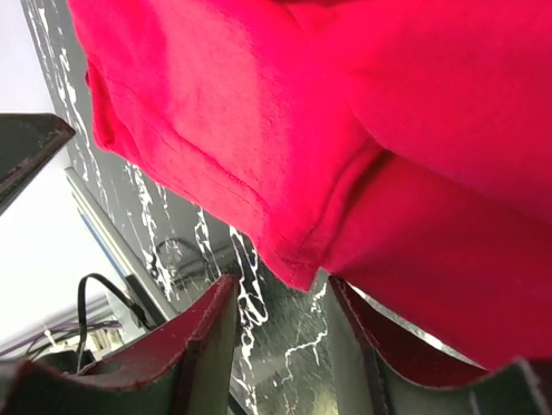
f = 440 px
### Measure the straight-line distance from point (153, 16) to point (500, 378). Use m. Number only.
0.162

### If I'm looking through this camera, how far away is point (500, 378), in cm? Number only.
3.7

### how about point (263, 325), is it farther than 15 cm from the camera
Yes

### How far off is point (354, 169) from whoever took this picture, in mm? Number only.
106

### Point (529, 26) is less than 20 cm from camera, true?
Yes

